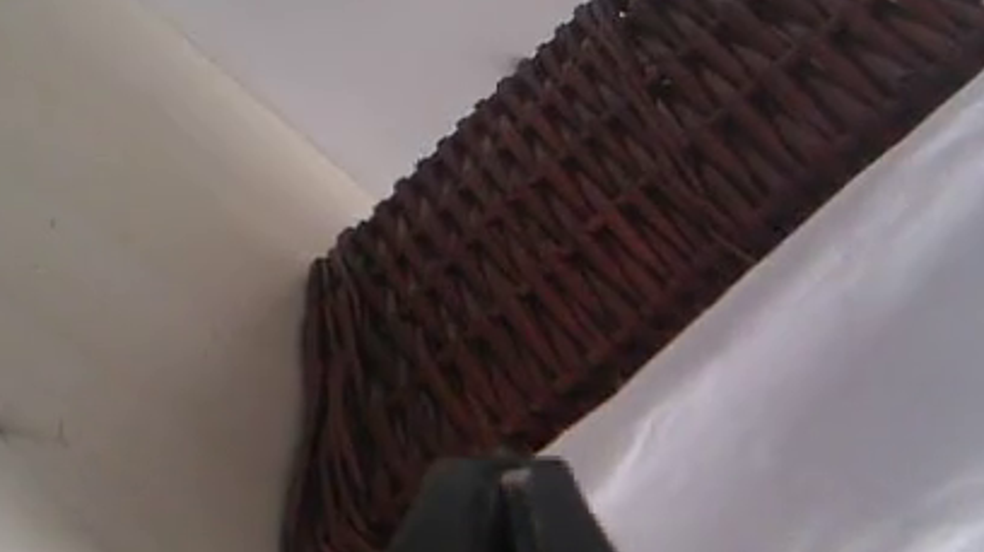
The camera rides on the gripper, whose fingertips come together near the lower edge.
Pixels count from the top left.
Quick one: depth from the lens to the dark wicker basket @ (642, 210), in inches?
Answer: 15.3 inches.
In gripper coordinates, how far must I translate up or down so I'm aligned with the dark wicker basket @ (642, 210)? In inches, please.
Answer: Down: 2.3 inches.
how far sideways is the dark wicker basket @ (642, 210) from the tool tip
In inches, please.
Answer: Right: 1.9 inches.
